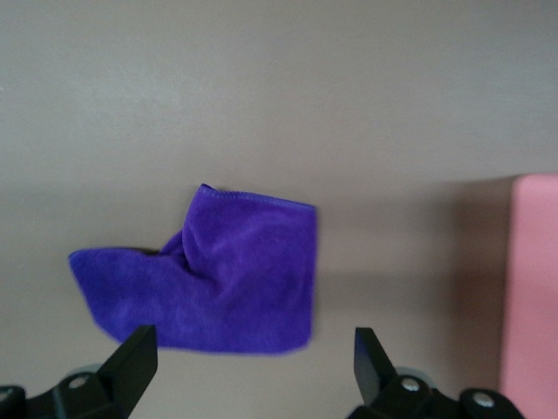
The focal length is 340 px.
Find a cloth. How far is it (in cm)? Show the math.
Position in the image: (227, 287)
Edges: (69, 258), (313, 275)
Size in pixels = √((313 − 69)² + (275 − 258)²) = 245 px
Real size ≈ 23.5 cm
Distance = focal length × real size / size in pixels = 340 × 23.5 / 245 = 32.6 cm
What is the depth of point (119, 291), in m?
0.325
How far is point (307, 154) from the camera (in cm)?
30.6
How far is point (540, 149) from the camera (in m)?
0.294
